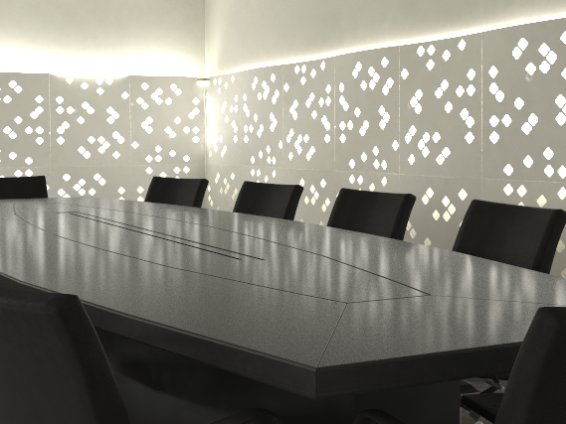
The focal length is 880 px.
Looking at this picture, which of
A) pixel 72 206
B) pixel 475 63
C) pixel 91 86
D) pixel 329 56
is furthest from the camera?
pixel 91 86

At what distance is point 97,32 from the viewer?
6.28 m

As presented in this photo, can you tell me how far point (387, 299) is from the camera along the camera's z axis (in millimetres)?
1594

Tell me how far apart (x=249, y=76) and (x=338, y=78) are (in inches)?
42.3

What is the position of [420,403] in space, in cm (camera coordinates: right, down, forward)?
(23, 33, 157)

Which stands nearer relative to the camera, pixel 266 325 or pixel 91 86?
pixel 266 325

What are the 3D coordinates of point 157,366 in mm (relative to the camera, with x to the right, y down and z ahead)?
(-273, 338, 1920)

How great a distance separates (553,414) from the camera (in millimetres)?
1038

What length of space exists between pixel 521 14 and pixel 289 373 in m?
3.10

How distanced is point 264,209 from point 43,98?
112 inches

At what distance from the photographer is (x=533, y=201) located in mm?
3802

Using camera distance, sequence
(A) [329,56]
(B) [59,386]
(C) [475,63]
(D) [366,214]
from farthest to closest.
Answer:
(A) [329,56] → (C) [475,63] → (D) [366,214] → (B) [59,386]

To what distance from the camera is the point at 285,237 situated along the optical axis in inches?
101

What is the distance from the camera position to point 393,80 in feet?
15.0

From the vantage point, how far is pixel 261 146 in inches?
231

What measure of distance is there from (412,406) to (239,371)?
457mm

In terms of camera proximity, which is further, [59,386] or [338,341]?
[338,341]

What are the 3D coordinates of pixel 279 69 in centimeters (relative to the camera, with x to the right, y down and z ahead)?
(-3, -91, 557)

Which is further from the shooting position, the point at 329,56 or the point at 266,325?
the point at 329,56

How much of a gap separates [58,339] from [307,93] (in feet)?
14.3

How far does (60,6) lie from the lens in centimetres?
613

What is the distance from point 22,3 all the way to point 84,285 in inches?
189

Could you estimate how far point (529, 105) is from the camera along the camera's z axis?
3770 mm
